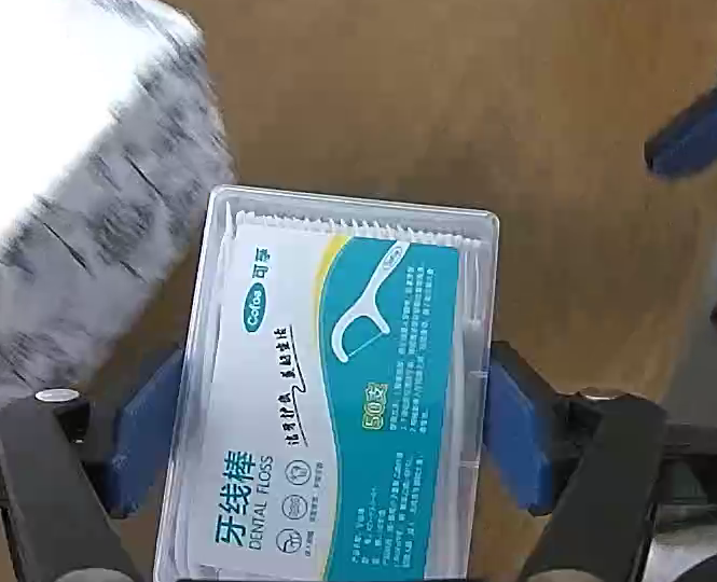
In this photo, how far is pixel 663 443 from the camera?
0.090m

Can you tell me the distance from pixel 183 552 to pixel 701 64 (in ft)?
1.109

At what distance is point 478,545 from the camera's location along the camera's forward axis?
0.897 feet

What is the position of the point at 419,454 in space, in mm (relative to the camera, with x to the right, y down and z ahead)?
(10, 28, 134)

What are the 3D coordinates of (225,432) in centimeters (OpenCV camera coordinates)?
(-2.2, 2.4, 13.4)

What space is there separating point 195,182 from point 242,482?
0.186 metres

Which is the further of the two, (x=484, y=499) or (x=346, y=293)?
(x=484, y=499)

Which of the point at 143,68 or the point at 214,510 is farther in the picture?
the point at 143,68

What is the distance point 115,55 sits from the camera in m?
0.233

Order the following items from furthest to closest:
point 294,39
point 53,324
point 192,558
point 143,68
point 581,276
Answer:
point 294,39 > point 581,276 > point 53,324 > point 143,68 > point 192,558

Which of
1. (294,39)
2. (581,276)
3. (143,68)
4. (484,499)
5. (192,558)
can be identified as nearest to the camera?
(192,558)

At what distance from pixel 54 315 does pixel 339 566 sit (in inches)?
6.40

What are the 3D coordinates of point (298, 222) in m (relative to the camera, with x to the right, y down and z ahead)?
(-0.011, -0.012, 0.140)

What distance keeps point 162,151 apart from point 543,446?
0.198 meters

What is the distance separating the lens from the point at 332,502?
13.2 centimetres

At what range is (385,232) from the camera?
14.0cm

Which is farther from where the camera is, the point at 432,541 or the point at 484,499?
the point at 484,499

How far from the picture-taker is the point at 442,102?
1.144 ft

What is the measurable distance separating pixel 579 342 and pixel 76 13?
8.61 inches

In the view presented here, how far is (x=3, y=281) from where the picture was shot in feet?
0.723

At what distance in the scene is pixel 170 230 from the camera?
301mm

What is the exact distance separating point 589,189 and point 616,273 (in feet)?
0.131

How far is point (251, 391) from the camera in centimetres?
13.5
